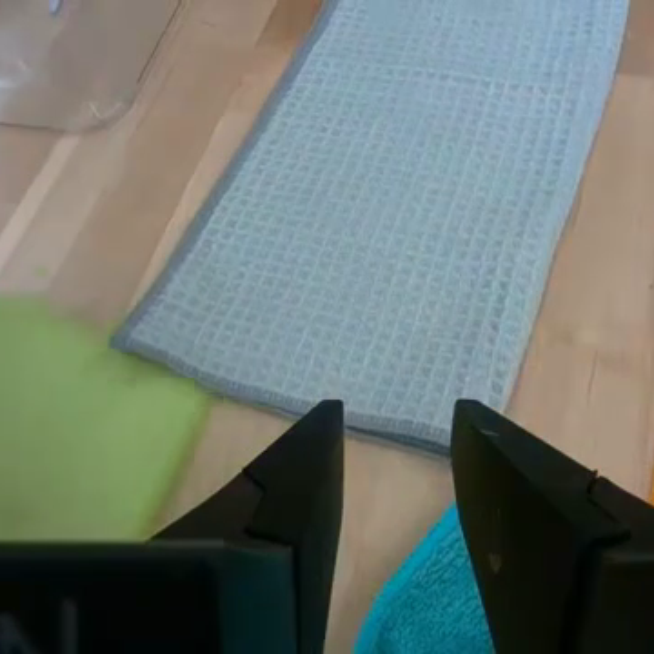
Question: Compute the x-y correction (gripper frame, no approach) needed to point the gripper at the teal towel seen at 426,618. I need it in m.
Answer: Right 0.019 metres; down 0.112 metres.

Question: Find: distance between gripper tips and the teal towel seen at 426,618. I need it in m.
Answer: Approximately 0.132 metres.

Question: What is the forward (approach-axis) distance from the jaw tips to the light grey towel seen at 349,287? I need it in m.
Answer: Approximately 0.170 metres.

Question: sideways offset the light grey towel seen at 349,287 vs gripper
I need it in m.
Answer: Left 0.009 metres.

